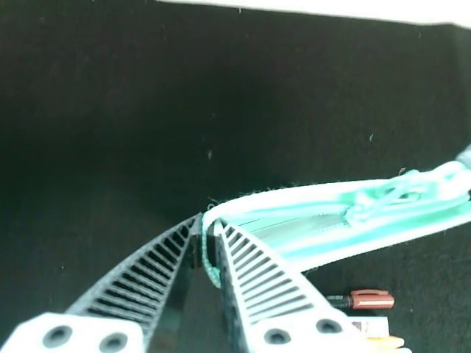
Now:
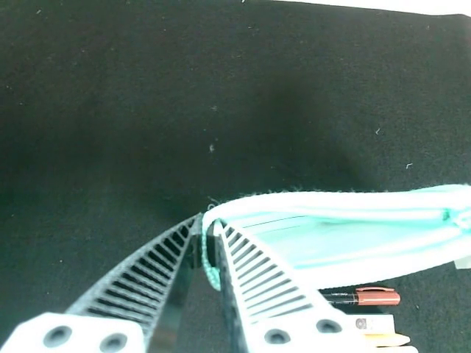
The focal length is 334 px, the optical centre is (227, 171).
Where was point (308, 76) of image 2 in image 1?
[304, 84]
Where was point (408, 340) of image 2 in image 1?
[402, 342]
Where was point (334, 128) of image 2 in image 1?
[329, 134]
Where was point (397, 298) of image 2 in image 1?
[391, 301]
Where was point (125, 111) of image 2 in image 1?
[127, 118]
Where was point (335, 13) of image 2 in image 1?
[329, 23]
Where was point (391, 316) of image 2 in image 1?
[385, 318]
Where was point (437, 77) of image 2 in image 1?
[429, 84]
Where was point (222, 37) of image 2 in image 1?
[221, 46]
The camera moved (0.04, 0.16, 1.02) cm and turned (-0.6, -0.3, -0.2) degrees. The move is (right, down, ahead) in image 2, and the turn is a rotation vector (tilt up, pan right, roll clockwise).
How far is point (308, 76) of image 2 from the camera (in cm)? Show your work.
Same point in image 1: (304, 84)
Lens distortion: small
With the camera's turn undone = (304, 84) rotated by (0.6, 0.3, 0.2) degrees = (306, 80)
Shift in y = 80 - 76 = 4 px, too small to triangulate
Estimated depth ≈ 34.8 cm
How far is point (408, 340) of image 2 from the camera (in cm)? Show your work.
Same point in image 1: (402, 342)
Lens distortion: small
With the camera's turn undone = (402, 342) rotated by (0.6, 0.3, 0.2) degrees = (403, 339)
Shift in x = 403 - 408 = -5 px, too small to triangulate
Estimated depth ≈ 29.8 cm
